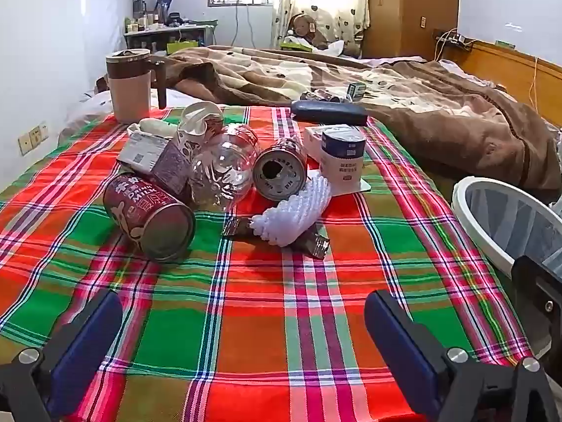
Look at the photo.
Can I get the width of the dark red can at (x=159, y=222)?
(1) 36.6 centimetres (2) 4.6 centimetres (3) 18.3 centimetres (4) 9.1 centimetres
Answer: (2) 4.6 centimetres
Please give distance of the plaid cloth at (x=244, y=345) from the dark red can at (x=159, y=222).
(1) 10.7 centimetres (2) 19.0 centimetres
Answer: (1) 10.7 centimetres
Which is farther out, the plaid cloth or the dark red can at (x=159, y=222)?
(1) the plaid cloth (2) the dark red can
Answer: (2) the dark red can
